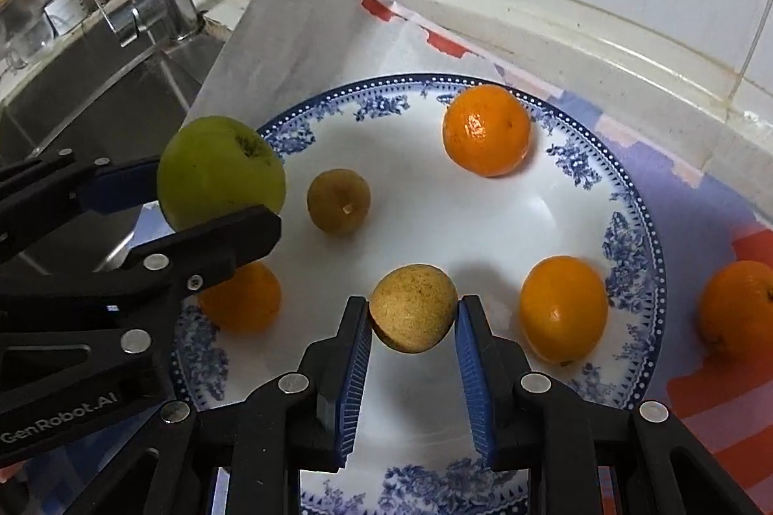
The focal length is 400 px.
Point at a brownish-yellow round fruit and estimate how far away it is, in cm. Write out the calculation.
Location: (415, 299)
Edge pixels: (372, 319), (457, 297)
Size in pixels = √((457 - 372)² + (319 - 297)²) = 88 px
True size ≈ 2.5 cm
Depth = focal length × true size / size in pixels = 400 × 2.5 / 88 = 11.4 cm
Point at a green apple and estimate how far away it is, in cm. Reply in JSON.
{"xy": [217, 168], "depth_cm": 12.3}
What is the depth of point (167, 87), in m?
0.335
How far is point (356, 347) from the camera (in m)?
0.095
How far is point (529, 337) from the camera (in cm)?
12.8
